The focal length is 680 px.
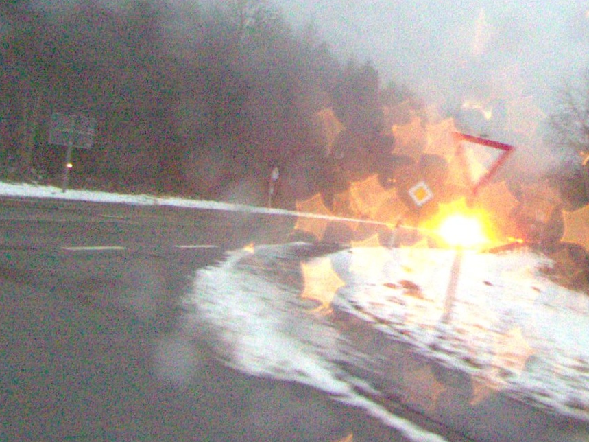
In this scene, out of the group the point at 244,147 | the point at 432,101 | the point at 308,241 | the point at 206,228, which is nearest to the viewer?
the point at 432,101

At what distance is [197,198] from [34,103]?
41.0ft

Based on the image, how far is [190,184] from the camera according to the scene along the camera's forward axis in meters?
53.0

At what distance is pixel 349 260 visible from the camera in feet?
51.4

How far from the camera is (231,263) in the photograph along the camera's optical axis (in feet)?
43.4

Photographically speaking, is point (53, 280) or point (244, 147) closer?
point (53, 280)

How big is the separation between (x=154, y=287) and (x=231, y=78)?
1987 inches

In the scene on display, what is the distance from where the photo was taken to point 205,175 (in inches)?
2294

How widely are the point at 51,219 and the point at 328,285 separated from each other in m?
8.97

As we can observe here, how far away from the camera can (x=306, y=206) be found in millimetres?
63299

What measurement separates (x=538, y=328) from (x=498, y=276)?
11047 mm

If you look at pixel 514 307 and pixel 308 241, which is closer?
pixel 514 307

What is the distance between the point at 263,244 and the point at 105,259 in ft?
20.7

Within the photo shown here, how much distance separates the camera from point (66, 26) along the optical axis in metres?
35.6

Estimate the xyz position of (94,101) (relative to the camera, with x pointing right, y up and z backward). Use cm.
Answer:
(-1383, 820, -5049)

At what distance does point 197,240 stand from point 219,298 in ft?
26.4

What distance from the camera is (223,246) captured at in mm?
16534

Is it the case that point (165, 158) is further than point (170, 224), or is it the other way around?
point (165, 158)

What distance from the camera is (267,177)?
2401 inches

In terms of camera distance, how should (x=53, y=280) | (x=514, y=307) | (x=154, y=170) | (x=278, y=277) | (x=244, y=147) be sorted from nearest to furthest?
(x=53, y=280) < (x=278, y=277) < (x=514, y=307) < (x=154, y=170) < (x=244, y=147)

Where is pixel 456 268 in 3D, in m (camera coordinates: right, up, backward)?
(4.67, -1.34, -19.12)

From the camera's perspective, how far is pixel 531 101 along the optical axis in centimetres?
776

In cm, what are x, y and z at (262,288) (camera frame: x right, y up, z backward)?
(-43, -91, -980)
